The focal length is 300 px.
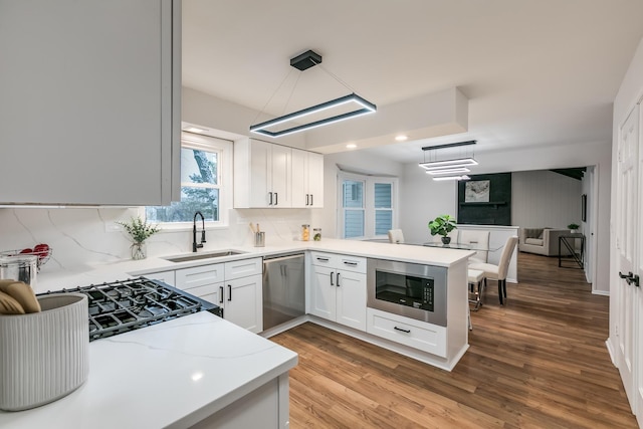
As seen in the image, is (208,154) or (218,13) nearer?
(218,13)

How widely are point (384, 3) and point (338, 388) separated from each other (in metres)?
2.62

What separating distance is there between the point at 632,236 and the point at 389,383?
6.52 ft

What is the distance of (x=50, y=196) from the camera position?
513 mm

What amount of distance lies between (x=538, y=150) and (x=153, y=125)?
260 inches

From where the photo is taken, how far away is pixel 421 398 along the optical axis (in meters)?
2.18

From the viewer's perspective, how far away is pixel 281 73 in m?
2.56

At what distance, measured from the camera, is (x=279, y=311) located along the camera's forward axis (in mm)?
3260

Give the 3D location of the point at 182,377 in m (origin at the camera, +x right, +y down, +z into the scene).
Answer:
(-0.36, 0.42, 0.78)

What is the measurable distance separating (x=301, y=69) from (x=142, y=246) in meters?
2.10

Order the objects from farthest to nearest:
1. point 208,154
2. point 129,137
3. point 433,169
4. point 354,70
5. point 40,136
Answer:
point 433,169
point 208,154
point 354,70
point 129,137
point 40,136

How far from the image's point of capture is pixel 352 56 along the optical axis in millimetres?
2270

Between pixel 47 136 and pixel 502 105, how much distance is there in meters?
3.92

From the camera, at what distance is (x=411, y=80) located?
2.67m

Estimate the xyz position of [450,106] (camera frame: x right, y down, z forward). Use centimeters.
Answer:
(122, -101, 281)

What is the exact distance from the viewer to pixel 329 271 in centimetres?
335

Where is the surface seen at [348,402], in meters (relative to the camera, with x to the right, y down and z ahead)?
(0.19, 1.35, 2.14)

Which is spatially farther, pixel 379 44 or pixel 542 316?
pixel 542 316

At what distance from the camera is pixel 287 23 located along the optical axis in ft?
6.15

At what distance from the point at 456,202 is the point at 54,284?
6806 mm

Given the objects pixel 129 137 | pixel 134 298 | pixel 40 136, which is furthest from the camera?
pixel 134 298

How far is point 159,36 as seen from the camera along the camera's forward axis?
0.63 metres

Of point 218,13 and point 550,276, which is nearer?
point 218,13
